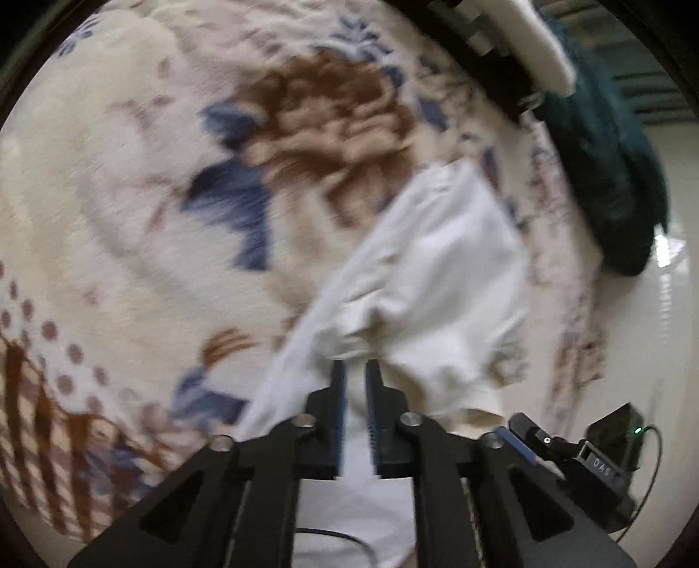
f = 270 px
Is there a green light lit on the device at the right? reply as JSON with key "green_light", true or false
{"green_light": true}
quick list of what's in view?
gripper, white cloth, floral blanket, dark teal item, pale floor
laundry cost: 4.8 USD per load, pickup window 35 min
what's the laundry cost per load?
Laundry costs 4.8 USD per load.
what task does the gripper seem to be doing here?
It looks like it's handling or about to pick up a white cloth item lying on a bed.
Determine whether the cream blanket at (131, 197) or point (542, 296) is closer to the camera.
cream blanket at (131, 197)
